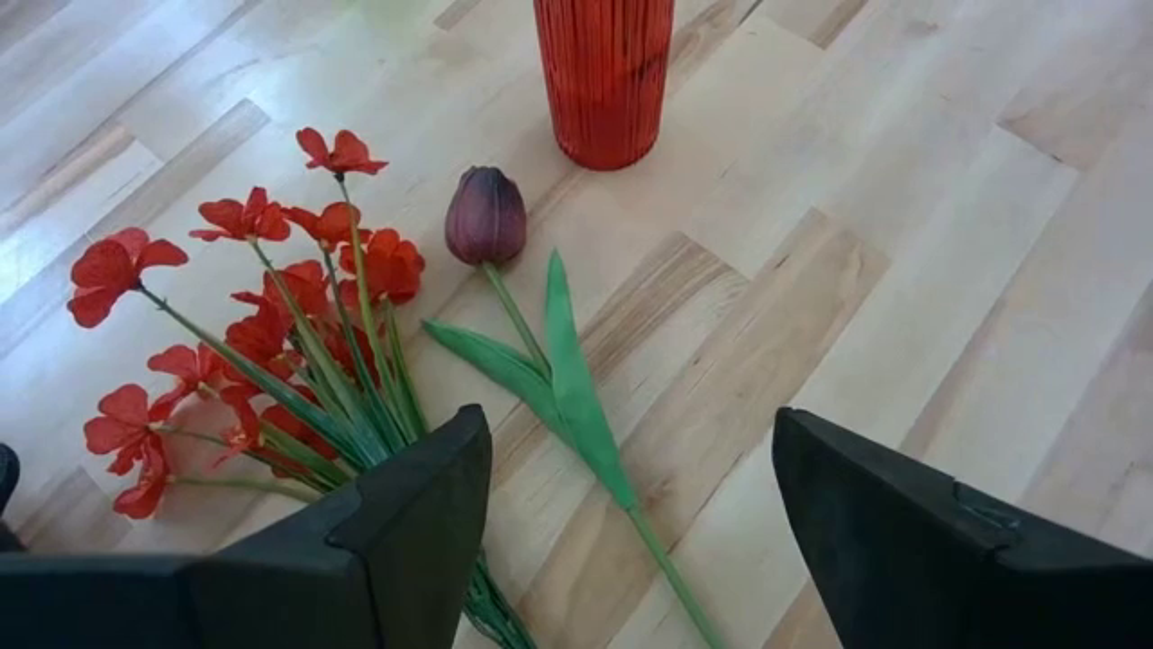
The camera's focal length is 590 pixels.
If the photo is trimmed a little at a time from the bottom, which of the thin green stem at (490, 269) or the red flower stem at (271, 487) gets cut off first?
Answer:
The red flower stem.
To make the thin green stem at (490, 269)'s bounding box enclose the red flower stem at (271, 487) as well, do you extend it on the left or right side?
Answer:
Left.
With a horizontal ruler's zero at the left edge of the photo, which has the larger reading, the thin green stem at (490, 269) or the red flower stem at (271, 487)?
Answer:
The thin green stem.
